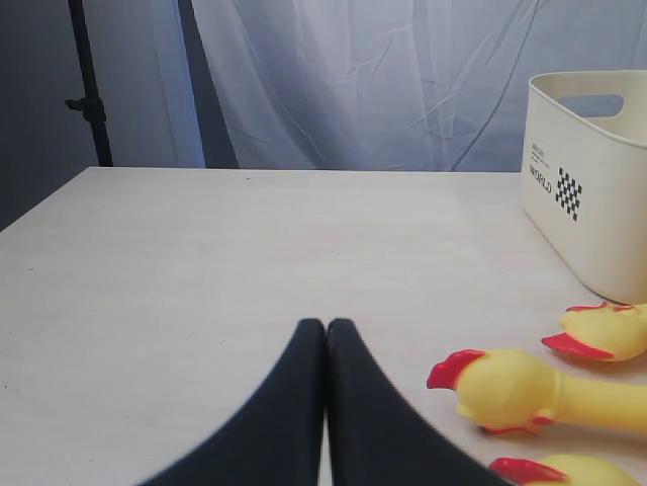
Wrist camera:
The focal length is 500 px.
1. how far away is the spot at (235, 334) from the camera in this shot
41.1 cm.
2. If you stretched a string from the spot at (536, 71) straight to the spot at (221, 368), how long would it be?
62.9 cm.
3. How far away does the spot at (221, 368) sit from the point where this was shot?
38.0 cm.
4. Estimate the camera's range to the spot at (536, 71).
74.3 cm.
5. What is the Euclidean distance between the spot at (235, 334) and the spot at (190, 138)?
74.9 cm.
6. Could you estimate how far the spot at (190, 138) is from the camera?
107.6 cm.
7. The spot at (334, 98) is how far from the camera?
84.3 cm.
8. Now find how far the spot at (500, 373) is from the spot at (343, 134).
63.0 cm.
